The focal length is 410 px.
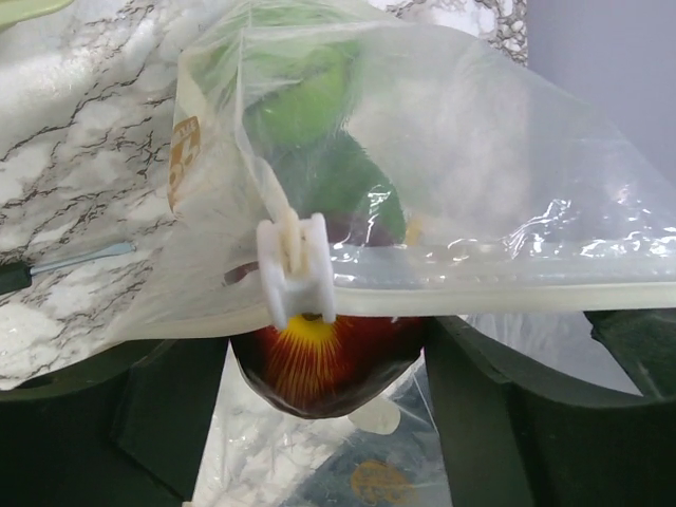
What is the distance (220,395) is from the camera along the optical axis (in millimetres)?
304

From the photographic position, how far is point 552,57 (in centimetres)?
50.6

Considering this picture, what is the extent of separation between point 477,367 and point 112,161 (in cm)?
21.9

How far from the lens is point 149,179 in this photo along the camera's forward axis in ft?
0.79

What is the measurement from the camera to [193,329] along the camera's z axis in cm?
9.8

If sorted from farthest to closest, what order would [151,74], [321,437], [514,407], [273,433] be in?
[321,437] → [273,433] → [151,74] → [514,407]

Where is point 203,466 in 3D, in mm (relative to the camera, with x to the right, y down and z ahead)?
(-103, 156, 308)

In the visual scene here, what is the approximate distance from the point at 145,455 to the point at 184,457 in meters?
0.02

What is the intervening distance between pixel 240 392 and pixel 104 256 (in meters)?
0.15

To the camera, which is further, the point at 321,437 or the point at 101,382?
the point at 321,437

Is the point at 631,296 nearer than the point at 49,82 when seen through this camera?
Yes

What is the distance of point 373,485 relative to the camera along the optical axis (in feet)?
1.50

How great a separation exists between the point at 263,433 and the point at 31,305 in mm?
201

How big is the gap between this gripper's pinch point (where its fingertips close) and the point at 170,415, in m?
0.06

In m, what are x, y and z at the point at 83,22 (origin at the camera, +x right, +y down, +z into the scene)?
(-0.127, -0.117, 0.202)

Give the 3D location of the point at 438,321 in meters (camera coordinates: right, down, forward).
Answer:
(0.029, 0.019, 0.123)

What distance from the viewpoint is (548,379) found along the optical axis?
7.8 centimetres

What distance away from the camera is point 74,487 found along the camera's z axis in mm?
67

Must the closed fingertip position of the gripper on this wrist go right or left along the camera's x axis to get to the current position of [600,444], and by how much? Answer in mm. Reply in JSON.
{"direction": "right", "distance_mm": 38}

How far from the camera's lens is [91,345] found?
237 mm

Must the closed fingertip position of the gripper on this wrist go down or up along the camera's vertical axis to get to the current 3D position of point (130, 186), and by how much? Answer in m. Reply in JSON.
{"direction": "up", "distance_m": 0.060}

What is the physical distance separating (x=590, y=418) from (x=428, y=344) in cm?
8.7

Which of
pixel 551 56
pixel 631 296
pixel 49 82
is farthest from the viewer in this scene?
pixel 551 56

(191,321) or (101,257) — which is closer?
(191,321)

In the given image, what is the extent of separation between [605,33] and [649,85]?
0.247 ft

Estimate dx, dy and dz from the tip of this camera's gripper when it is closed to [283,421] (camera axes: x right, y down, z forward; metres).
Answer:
(-0.043, 0.122, 0.205)

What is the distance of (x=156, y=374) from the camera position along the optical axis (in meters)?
0.09
